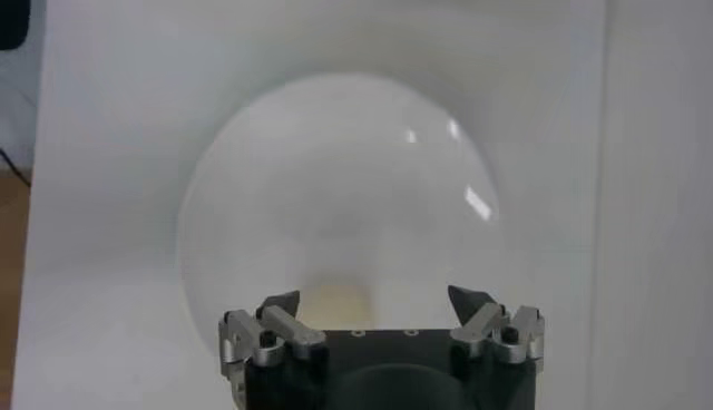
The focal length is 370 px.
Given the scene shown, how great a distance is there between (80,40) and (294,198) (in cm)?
21.3

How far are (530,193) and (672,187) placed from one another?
24.0 cm

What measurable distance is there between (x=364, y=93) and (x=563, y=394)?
431 mm

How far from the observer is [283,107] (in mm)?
320

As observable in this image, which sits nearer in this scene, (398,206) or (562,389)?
(398,206)

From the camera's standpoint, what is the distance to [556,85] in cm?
44.1

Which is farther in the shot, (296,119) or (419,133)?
(419,133)

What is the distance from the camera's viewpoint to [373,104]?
34.8 cm

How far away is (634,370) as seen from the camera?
1.576ft

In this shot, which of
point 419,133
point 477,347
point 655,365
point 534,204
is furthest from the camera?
point 655,365

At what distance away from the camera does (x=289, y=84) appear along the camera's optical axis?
1.033 ft

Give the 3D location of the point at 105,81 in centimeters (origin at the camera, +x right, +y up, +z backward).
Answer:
(-20.8, 10.6, -29.8)

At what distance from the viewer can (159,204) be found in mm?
310

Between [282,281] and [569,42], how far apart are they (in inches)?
17.38

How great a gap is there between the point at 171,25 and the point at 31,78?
2.053ft

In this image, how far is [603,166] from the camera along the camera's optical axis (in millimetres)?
461

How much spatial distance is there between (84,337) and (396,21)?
1.325 feet

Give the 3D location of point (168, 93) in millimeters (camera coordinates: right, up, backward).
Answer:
(-163, 102, -312)

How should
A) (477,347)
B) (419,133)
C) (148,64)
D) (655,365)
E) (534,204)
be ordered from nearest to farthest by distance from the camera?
(477,347) < (148,64) < (419,133) < (534,204) < (655,365)

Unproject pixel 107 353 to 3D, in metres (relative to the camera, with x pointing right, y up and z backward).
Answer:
(-0.207, -0.117, -0.299)

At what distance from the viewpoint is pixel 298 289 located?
1.124 ft

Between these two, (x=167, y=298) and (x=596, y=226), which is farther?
(x=596, y=226)

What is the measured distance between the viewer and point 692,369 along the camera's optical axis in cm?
51.8
